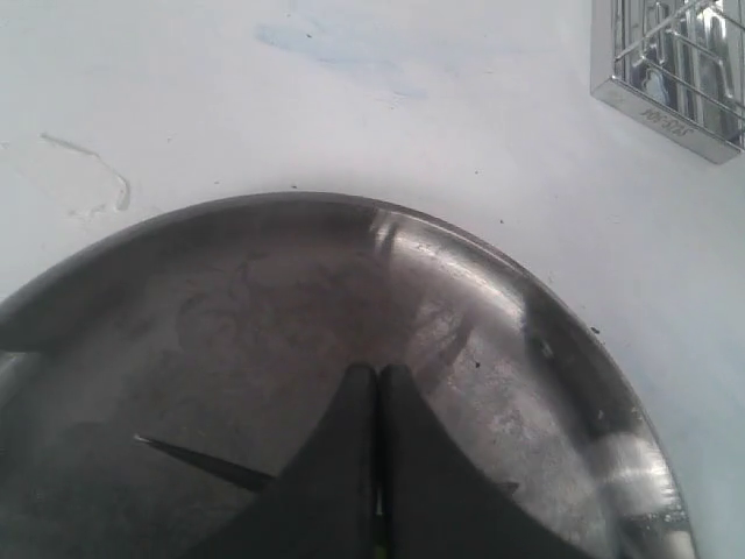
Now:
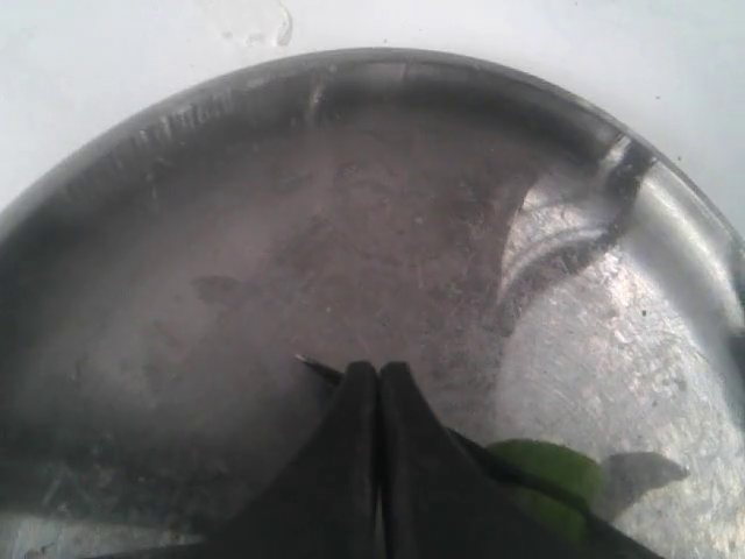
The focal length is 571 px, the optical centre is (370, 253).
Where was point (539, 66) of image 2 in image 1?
[360, 173]
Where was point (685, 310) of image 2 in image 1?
[511, 354]
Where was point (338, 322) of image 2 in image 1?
[194, 434]
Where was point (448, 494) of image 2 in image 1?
on the gripper
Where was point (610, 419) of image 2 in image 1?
hidden
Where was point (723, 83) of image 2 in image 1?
[535, 146]
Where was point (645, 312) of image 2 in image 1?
[475, 364]
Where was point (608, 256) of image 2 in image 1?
[437, 323]
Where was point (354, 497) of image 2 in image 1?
on the gripper
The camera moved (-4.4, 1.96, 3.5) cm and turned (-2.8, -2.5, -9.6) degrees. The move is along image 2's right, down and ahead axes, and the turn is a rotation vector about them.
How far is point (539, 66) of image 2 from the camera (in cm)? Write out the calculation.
Match in image 1: (360, 173)
Lens distortion: small
With the camera's turn undone = (360, 173) rotated by (2.8, 2.5, 9.6) degrees = (401, 146)
Parallax in x = 401 - 539 = -138 px
Pixels from centre = 401 - 370 = 31 px
Depth = (focal length · move right - pixels from centre · move ahead) / parallax = (571 · (-4.4) - 31 · 3.5) / (-138) = (-2512.4 - 108.5) / (-138) = -2620.9 / (-138) = 19.0 cm
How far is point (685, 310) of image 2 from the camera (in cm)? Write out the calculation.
Match in image 1: (511, 354)
Lens distortion: small
With the camera's turn undone = (511, 354) rotated by (2.8, 2.5, 9.6) degrees = (520, 351)
Parallax in x = 520 - 685 = -165 px
Pixels from centre = 520 - 370 = 150 px
Depth = (focal length · move right - pixels from centre · move ahead) / parallax = (571 · (-4.4) - 150 · 3.5) / (-165) = (-2512.4 - 525) / (-165) = -3037.4 / (-165) = 18.4 cm
